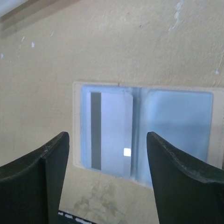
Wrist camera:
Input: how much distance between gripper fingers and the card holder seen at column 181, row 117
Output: 7 cm.
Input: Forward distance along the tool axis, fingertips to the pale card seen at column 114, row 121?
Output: 5 cm.
